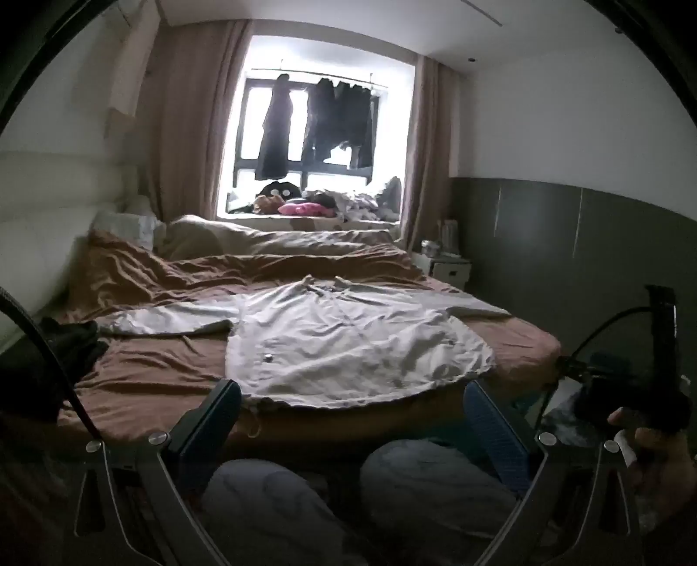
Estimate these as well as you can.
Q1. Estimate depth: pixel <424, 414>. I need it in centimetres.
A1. It's roughly 42.8 cm from the lens.

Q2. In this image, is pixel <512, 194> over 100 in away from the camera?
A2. No

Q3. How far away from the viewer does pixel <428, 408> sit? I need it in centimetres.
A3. The depth is 43.6 cm.

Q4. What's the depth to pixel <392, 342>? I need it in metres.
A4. Maybe 0.611 m.

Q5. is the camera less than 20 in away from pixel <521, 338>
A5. No

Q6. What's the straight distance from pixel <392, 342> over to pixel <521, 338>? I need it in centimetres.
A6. It's about 48.1 cm.

